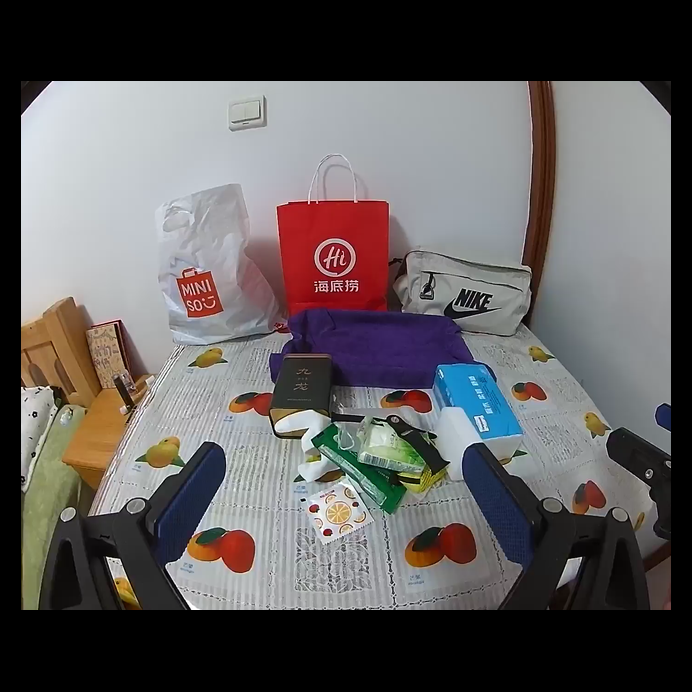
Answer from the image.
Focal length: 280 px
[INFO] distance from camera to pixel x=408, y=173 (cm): 60
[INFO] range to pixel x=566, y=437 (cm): 35
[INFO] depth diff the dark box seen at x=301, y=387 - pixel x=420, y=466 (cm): 9
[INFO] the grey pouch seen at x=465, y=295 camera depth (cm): 60
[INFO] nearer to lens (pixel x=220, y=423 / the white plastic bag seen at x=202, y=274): pixel x=220, y=423
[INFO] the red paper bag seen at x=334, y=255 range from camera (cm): 57
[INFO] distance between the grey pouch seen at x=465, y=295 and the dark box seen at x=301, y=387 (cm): 44
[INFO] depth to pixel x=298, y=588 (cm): 20
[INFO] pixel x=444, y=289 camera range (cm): 61
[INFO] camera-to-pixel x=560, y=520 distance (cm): 5
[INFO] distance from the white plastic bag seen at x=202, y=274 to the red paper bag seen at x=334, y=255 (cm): 27
